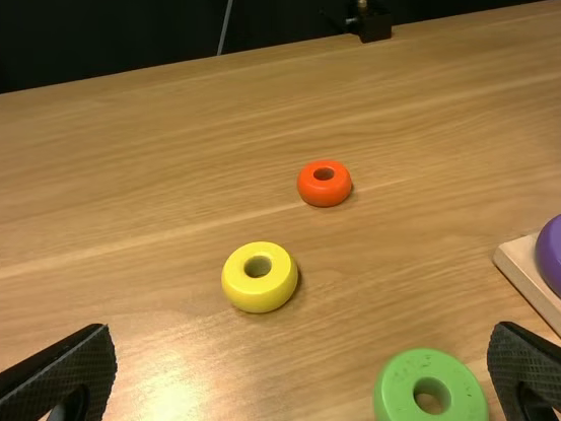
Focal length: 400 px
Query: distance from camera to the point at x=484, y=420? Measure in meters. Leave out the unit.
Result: 0.172
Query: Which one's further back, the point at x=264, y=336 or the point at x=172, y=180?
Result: point at x=172, y=180
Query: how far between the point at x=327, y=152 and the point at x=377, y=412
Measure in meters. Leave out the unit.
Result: 0.238
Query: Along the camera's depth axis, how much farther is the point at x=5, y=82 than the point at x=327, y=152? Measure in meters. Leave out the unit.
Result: 0.270
